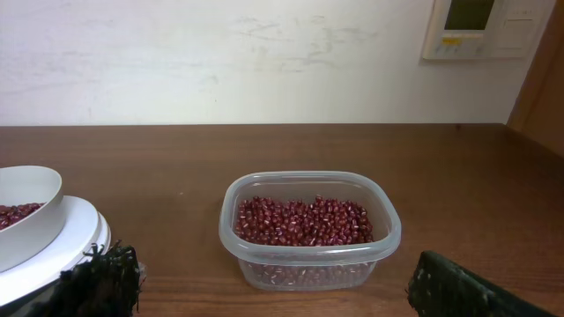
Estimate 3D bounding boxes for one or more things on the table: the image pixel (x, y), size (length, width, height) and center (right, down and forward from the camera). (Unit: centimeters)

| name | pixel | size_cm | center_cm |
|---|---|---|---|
| clear plastic container | [267, 268] | [15.6, 11.6, 7.5] | [2.4, 7.8, 28.7] |

